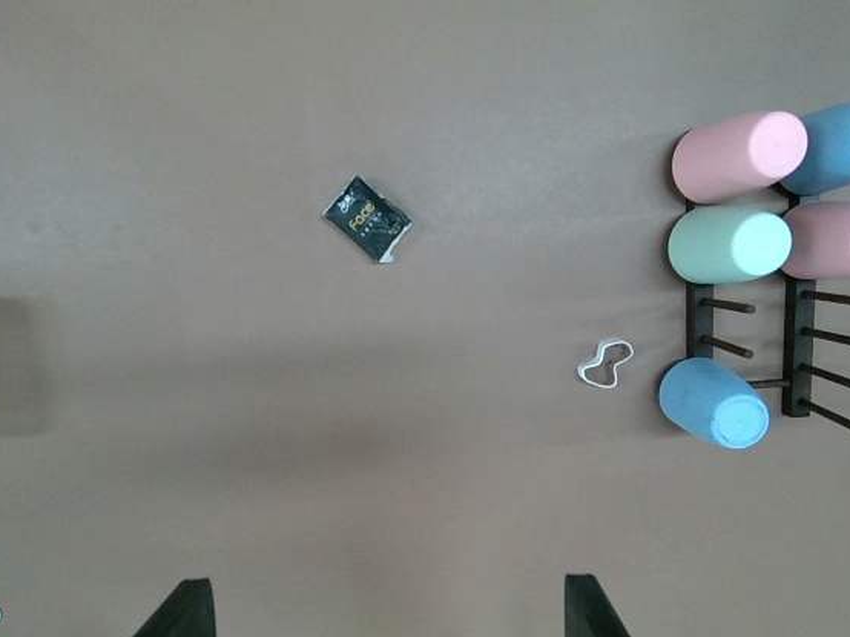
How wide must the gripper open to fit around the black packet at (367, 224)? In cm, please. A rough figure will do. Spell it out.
eight centimetres

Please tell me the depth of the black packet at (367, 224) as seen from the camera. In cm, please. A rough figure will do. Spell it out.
sixty centimetres

